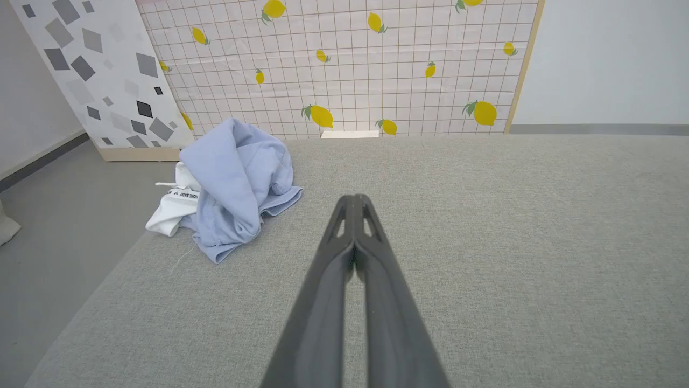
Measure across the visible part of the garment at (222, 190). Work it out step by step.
True size ≈ 16.6 cm
Endpoints: (181, 225), (281, 142)
Apparent size = √((281 - 181)² + (225 - 142)²) = 130 px
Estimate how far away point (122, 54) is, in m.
0.93
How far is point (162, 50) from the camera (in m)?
0.91
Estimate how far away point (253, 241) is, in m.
0.30
